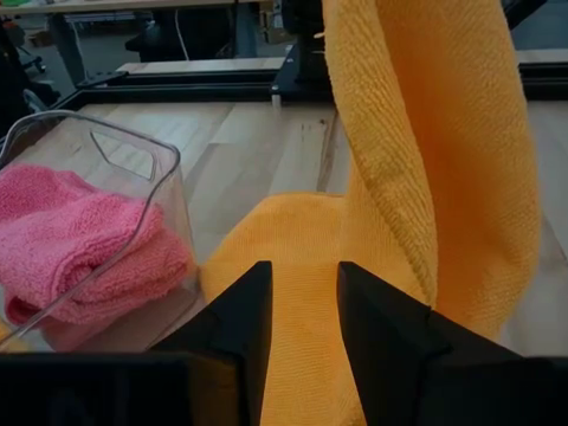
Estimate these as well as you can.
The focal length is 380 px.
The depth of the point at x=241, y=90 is 53.2 centimeters.
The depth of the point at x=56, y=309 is 19.2 centimeters.
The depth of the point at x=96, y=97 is 57.8 centimeters.
